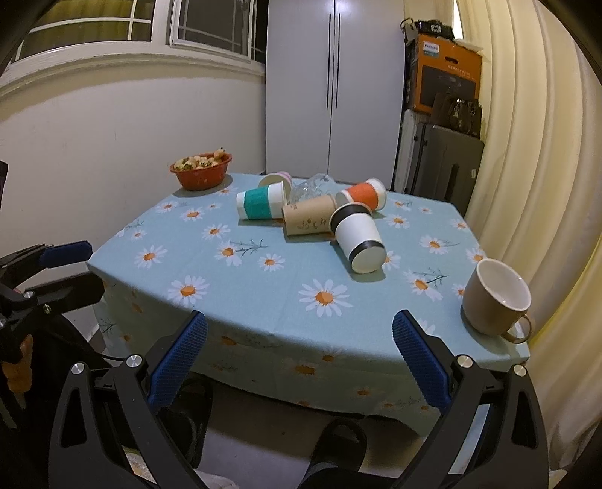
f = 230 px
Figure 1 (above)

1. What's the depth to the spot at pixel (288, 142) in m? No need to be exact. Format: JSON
{"value_m": 1.63}
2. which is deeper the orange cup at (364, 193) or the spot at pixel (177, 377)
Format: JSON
{"value": "orange cup at (364, 193)"}
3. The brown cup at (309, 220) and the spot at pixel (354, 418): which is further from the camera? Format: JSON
{"value": "spot at pixel (354, 418)"}
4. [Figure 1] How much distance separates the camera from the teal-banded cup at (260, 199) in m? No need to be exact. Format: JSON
{"value_m": 0.41}
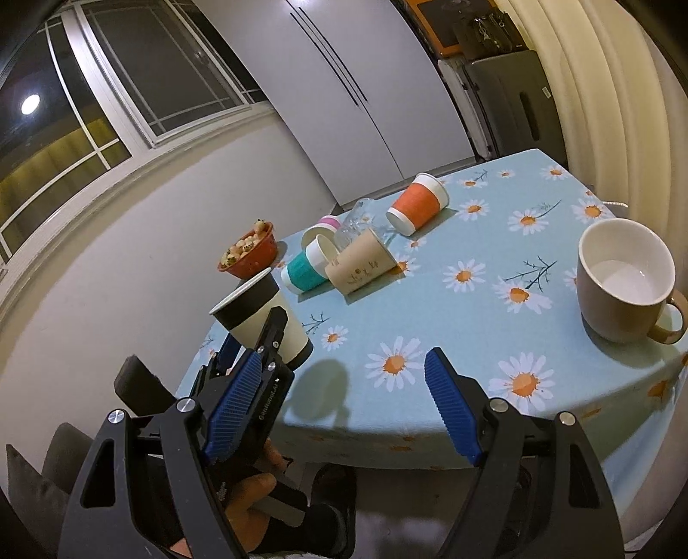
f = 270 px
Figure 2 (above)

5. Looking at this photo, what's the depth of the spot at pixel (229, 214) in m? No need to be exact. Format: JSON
{"value_m": 1.03}
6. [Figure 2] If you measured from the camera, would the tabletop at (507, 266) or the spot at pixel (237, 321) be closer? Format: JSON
{"value": "spot at pixel (237, 321)"}
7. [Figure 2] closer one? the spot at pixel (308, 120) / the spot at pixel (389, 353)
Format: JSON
{"value": "spot at pixel (389, 353)"}
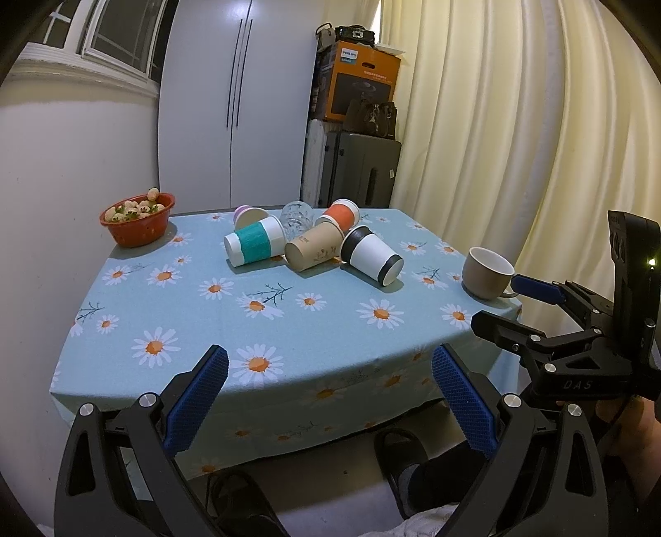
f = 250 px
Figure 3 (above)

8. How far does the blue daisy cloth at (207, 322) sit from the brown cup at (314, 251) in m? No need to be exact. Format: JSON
{"value_m": 0.20}
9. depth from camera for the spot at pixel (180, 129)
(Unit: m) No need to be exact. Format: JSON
{"value_m": 1.19}
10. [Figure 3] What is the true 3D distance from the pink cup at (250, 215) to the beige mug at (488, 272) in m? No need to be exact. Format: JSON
{"value_m": 0.43}
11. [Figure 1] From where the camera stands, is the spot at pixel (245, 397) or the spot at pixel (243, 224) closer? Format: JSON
{"value": "spot at pixel (243, 224)"}
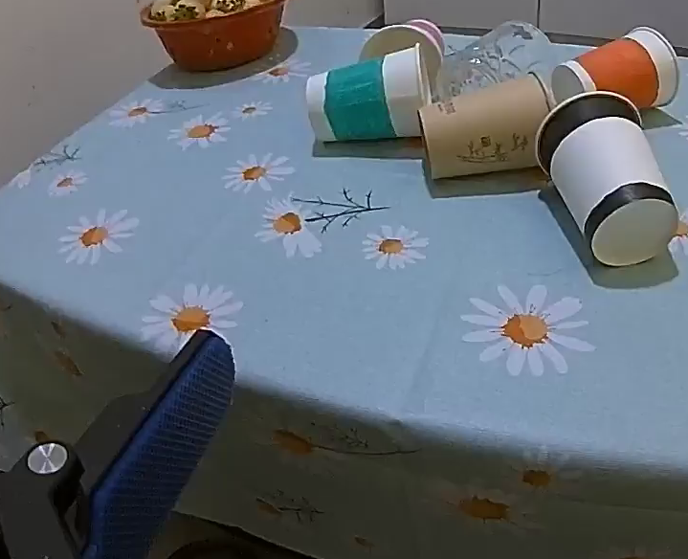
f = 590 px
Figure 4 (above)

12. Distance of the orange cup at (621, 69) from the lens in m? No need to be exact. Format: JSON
{"value_m": 0.40}
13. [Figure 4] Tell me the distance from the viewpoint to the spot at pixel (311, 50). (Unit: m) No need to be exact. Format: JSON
{"value_m": 0.64}
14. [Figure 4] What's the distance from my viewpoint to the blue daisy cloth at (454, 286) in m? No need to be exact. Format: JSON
{"value_m": 0.32}
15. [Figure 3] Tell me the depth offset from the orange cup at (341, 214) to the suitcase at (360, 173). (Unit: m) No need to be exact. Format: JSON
{"value_m": 0.78}
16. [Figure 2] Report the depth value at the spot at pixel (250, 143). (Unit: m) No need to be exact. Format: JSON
{"value_m": 1.21}
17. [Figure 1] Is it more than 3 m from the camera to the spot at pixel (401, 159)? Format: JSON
{"value": false}
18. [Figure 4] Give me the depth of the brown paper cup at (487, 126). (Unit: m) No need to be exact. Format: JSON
{"value_m": 0.36}
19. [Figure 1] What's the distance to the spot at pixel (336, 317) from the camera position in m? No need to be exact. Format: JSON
{"value_m": 0.26}
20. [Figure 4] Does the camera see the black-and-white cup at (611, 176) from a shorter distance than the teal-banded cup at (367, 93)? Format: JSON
{"value": true}
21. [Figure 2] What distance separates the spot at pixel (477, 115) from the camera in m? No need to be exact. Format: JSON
{"value_m": 0.97}
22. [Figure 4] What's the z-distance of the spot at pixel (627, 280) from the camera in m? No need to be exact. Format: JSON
{"value_m": 0.30}
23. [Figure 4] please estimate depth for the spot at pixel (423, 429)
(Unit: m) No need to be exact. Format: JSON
{"value_m": 0.26}
